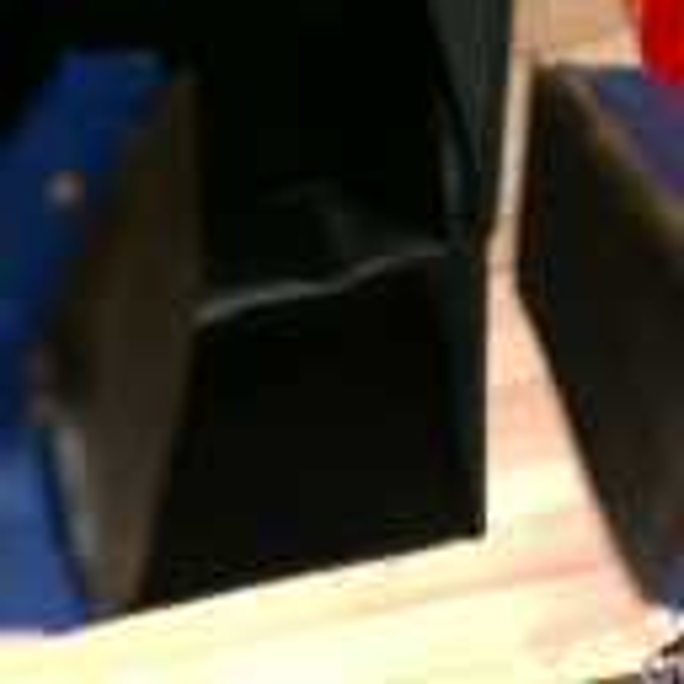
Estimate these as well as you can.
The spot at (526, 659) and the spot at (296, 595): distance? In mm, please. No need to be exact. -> 168
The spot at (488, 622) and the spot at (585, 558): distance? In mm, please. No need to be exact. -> 73
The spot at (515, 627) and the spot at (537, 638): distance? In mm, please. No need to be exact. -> 18
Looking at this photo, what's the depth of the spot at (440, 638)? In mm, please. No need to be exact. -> 464
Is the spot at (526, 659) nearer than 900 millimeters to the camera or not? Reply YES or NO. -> YES
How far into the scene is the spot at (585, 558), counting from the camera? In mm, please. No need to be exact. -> 436
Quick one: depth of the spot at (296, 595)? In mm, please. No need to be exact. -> 452
